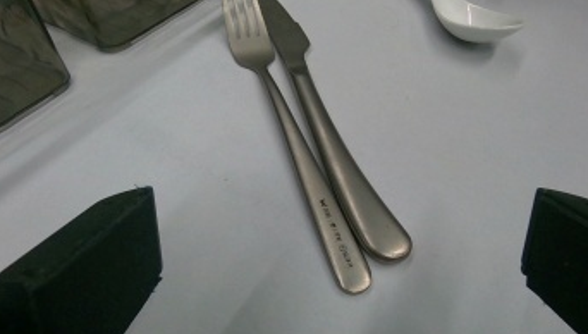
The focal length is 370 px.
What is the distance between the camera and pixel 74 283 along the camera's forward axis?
0.062 m

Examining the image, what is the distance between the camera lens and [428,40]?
0.235 meters

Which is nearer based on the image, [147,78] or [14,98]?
[14,98]

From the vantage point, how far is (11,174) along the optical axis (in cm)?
15.8

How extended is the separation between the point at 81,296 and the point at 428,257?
0.118 meters

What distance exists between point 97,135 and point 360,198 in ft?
0.402

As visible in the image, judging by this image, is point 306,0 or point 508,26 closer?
point 508,26

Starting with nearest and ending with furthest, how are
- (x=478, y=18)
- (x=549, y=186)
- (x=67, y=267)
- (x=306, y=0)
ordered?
1. (x=67, y=267)
2. (x=549, y=186)
3. (x=478, y=18)
4. (x=306, y=0)

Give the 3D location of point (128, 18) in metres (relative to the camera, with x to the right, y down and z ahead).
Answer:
(-0.090, -0.081, 0.207)

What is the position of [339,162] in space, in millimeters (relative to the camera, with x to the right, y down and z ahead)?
(20, -2, 164)

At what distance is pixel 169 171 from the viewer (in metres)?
0.162

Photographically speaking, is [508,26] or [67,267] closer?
[67,267]

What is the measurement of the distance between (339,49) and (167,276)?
16.0 centimetres

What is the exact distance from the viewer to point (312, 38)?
0.230 metres

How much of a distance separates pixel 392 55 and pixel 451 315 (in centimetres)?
15.2

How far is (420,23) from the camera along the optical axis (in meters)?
0.248

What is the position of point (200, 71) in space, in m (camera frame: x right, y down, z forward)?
(-0.051, -0.052, 0.205)

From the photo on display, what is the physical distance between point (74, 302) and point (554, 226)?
87mm

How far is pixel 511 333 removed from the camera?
0.124 m

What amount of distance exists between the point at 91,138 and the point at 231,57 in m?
0.086

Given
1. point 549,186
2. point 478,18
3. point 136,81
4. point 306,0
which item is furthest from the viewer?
point 306,0

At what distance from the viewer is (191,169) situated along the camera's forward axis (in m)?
0.163

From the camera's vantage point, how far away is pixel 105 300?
7.0 centimetres
